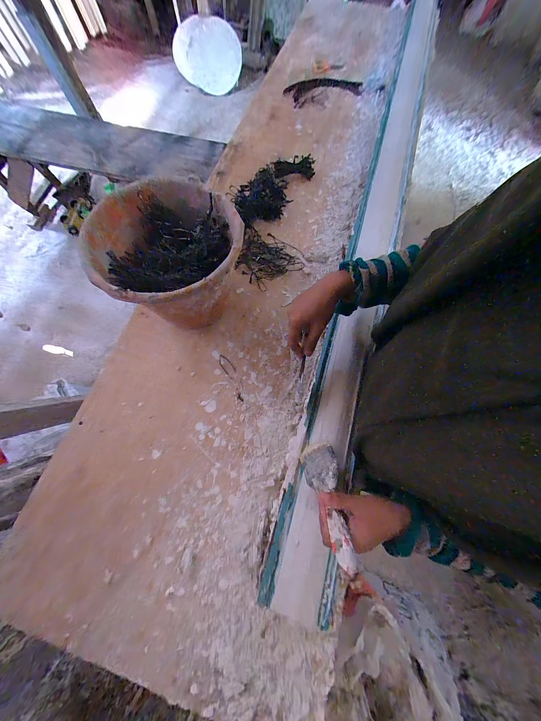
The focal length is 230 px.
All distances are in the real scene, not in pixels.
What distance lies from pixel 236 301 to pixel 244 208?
28.1cm

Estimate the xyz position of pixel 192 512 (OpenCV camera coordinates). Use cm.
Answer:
(-14.8, 28.8, 43.1)

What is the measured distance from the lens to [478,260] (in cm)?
33.1

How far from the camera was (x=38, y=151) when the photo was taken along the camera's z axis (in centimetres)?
108.1

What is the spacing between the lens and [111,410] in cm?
49.3

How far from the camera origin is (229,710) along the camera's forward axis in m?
0.343

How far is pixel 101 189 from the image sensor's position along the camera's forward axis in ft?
5.291

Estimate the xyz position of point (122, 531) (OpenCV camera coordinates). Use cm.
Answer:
(-27.7, 32.1, 42.7)

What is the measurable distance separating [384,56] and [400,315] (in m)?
1.224

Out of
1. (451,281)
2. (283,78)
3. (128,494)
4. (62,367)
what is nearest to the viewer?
(451,281)

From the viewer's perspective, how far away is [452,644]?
0.931 metres

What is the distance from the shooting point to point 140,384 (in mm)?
515

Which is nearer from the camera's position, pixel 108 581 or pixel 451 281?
pixel 451 281

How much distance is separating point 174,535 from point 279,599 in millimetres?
209

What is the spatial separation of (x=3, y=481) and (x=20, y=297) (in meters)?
1.538

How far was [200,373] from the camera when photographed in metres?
0.523

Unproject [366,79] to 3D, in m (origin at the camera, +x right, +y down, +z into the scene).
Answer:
(0.355, -1.042, 0.845)

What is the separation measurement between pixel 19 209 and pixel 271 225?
2.153 m

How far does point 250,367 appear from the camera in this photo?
52.8cm

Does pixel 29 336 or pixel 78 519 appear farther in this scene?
pixel 29 336

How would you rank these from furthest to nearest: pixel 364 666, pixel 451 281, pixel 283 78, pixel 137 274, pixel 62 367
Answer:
pixel 62 367, pixel 283 78, pixel 364 666, pixel 137 274, pixel 451 281

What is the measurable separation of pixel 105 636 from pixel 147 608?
71 mm
